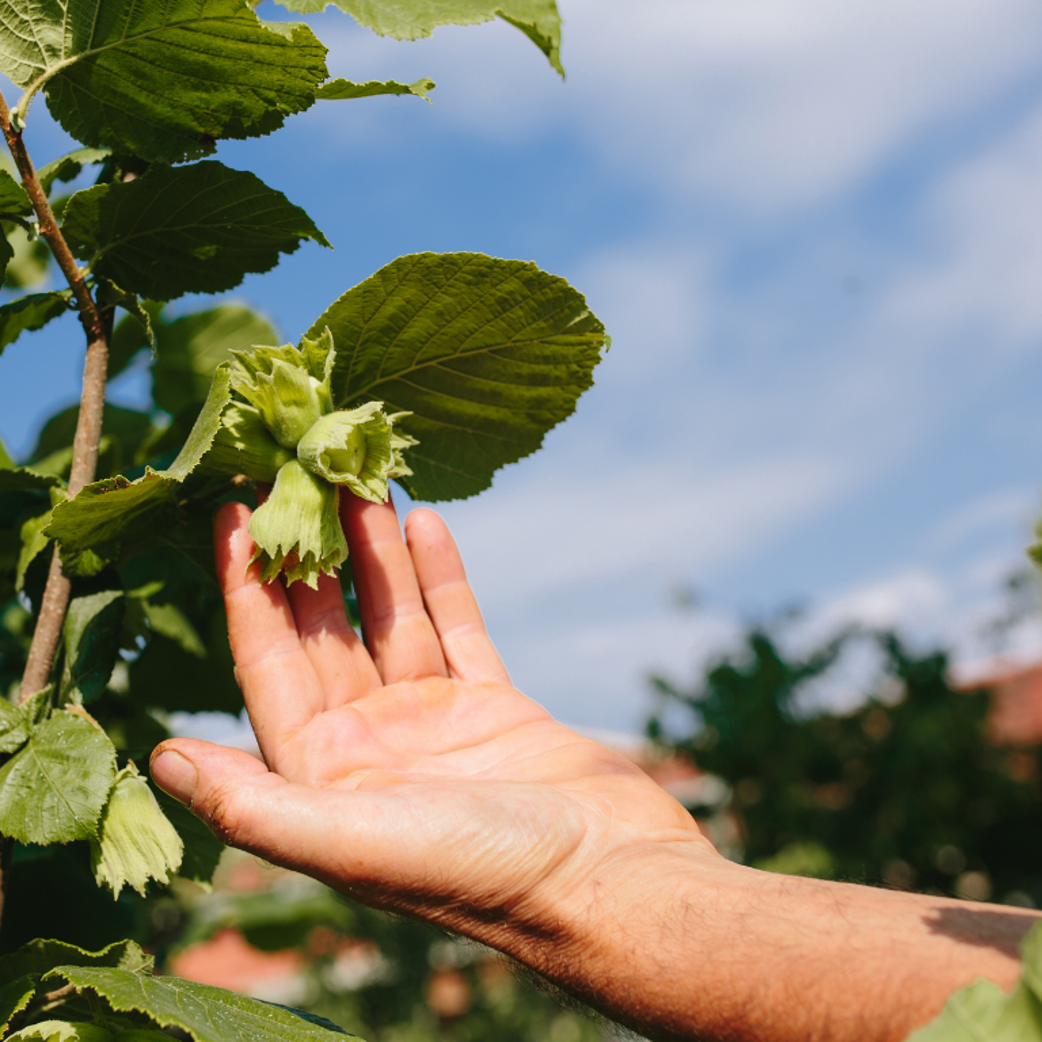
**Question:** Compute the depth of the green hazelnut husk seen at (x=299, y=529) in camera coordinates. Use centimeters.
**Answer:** about 47.9cm

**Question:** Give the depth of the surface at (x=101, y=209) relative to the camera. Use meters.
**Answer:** about 0.487m

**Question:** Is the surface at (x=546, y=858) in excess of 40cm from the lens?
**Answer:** yes

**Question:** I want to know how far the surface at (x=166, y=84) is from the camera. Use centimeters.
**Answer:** about 47.5cm

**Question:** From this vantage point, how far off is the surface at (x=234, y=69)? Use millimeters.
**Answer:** about 465mm

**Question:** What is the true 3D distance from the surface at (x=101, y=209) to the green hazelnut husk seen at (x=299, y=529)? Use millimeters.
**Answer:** about 144mm

